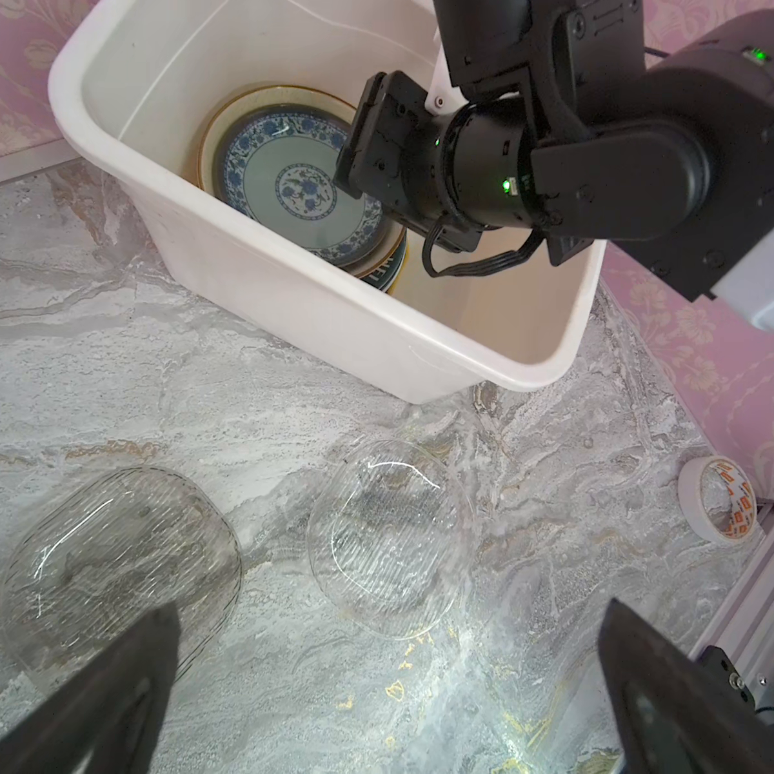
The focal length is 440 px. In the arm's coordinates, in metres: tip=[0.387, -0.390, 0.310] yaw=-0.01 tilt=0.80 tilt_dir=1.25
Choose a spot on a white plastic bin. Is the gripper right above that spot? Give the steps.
White plastic bin: at (155, 60)
Spot straight below the gripper: (276, 549)
Error right in the image ~ -0.105 m
Error up in the image ~ 0.287 m
Image right, in the arm's axes = (cos(yaw), sin(yaw)) = (cos(-0.01), sin(-0.01)) = (1.000, -0.010)
Image up, in the arm's axes = (-sin(yaw), cos(yaw)) = (0.010, 1.000)
Move = error right * image right + error up * image up = -0.105 * (1.000, -0.010) + 0.287 * (0.010, 1.000) = (-0.102, 0.288) m
New position = tip + move = (0.387, -0.390) + (-0.102, 0.288) = (0.285, -0.102) m
Distance to move = sqrt((-0.102)**2 + 0.288**2) = 0.306 m
Lined up (within 0.02 m)? 0.306 >= 0.02, so no
